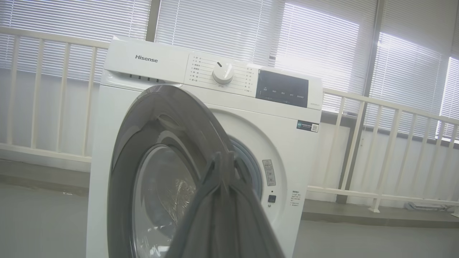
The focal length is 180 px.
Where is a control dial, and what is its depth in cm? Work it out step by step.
Location: (222, 72)
Opposite edges: (221, 84), (224, 63)
Size in the image = sqrt((224 - 221)^2 + (84 - 63)^2) = 21 px
Real size ≈ 5.5 cm
Depth = focal length * real size / size in the image = 180 * 5.5 / 21 = 47.1 cm
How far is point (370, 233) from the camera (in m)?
1.284
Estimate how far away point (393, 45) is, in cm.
150.4
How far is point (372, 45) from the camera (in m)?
1.517
